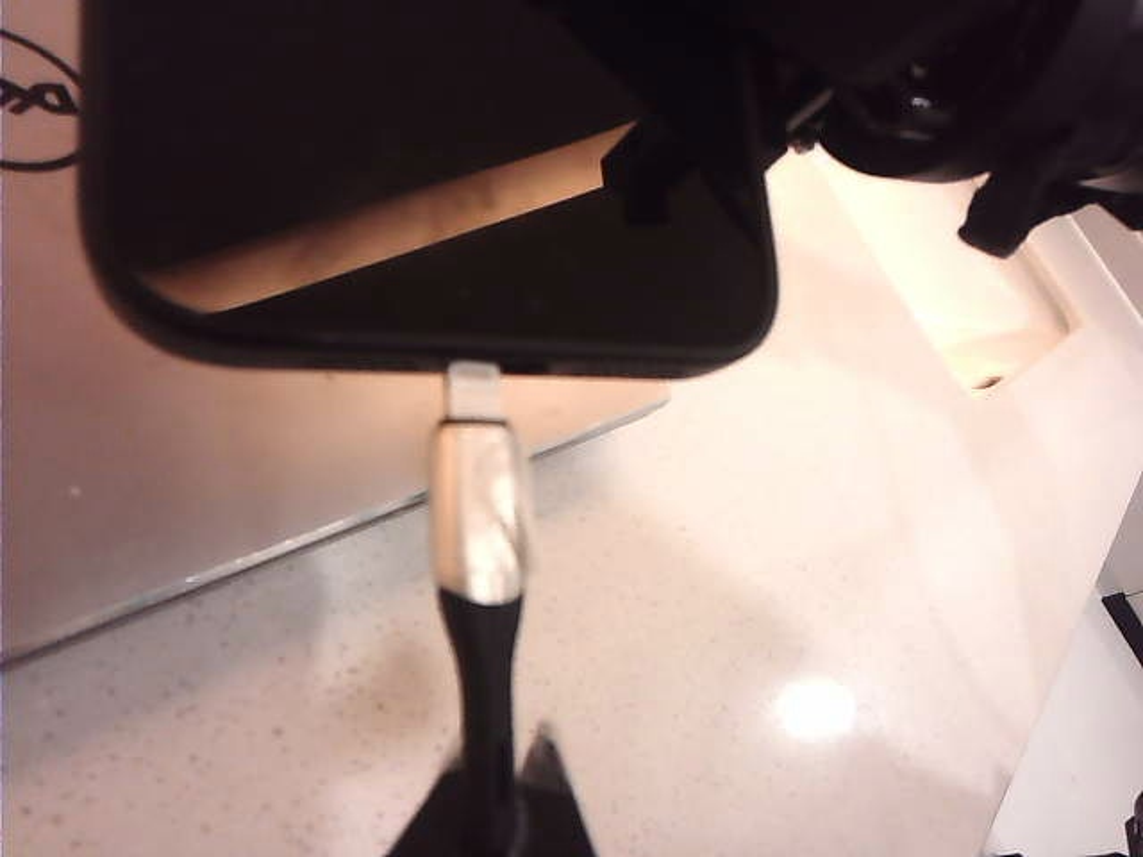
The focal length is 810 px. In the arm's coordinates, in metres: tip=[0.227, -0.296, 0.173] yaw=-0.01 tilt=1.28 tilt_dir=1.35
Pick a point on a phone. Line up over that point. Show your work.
Phone: at (427, 177)
Where the gripper would land: below the picture
Offset right in the picture ≈ -0.035 m
Offset up in the picture ≈ 0.043 m
Picture right, in the arm's axes = (cos(yaw), sin(yaw)) = (cos(-0.01), sin(-0.01)) = (1.000, -0.010)
Picture up, in the arm's axes = (-sin(yaw), cos(yaw)) = (0.010, 1.000)
Move = offset right · picture right + offset up · picture up = -0.035 · (1.000, -0.010) + 0.043 · (0.010, 1.000) = (-0.035, 0.043) m
Goal = tip + move = (0.227, -0.296) + (-0.035, 0.043) = (0.192, -0.253) m
Length of the move = √((-0.035)² + 0.043²) = 0.055 m
Lined up before the move (within 0.02 m)? 0.055 ≥ 0.02, so no
